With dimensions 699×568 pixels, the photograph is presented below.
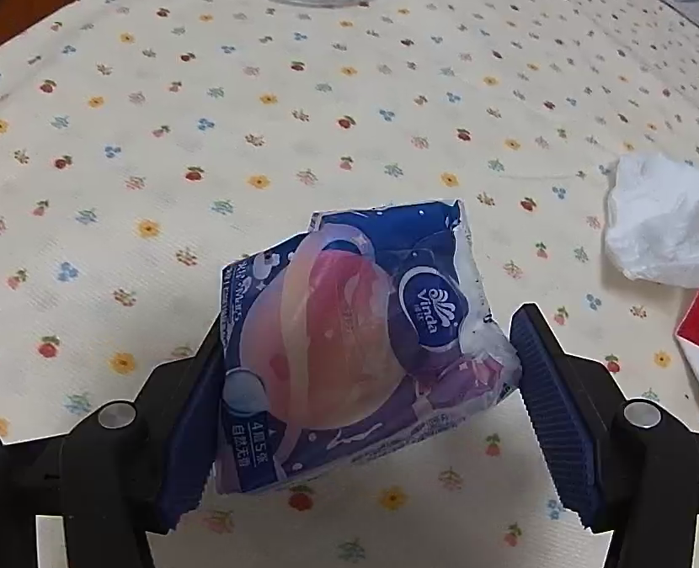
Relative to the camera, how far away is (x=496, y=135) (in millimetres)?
238

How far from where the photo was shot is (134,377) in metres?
0.15

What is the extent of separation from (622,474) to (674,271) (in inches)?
5.23

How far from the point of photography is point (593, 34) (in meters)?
0.33

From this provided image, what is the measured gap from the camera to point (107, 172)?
7.24 inches

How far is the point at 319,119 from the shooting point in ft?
0.72

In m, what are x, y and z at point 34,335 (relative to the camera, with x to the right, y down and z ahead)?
(-0.101, 0.021, 0.145)

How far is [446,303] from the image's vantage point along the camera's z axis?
4.37 inches

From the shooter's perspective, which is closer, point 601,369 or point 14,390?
point 601,369

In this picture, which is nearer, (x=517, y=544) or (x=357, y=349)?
(x=357, y=349)

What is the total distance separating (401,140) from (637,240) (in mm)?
119

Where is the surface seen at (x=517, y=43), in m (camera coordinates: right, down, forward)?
(0.110, -0.154, 0.298)

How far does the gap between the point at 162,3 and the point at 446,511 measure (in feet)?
0.93

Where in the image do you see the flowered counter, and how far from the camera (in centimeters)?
[210,150], 19.9 centimeters

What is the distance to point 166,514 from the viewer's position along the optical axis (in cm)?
7.0

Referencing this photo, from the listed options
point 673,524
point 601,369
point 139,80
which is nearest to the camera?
point 673,524

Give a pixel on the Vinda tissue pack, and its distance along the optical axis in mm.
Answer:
(357, 361), 102 mm

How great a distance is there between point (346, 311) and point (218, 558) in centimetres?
8.2

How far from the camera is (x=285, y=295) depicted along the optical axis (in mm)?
104
